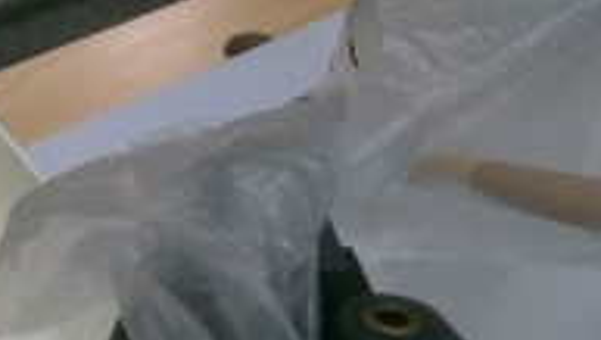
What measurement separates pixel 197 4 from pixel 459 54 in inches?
17.35

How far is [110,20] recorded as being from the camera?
4.761 ft

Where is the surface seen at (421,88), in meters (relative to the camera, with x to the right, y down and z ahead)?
(0.024, -0.017, 0.148)

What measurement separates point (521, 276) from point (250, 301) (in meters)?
0.359

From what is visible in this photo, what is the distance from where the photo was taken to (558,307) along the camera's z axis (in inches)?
15.66

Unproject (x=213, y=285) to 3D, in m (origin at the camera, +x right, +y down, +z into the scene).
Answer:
(-0.010, 0.013, 0.076)

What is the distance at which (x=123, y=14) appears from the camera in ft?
4.841

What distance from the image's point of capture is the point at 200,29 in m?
0.538

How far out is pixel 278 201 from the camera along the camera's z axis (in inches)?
3.64

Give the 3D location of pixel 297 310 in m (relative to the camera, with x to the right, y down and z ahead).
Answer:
(-0.001, 0.016, 0.079)

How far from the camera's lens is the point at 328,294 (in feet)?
0.271

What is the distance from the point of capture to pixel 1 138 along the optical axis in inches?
11.18

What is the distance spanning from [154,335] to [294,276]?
0.065ft

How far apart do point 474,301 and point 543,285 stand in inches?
1.70

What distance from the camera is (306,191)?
95 millimetres

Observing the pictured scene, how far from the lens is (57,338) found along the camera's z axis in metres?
0.319
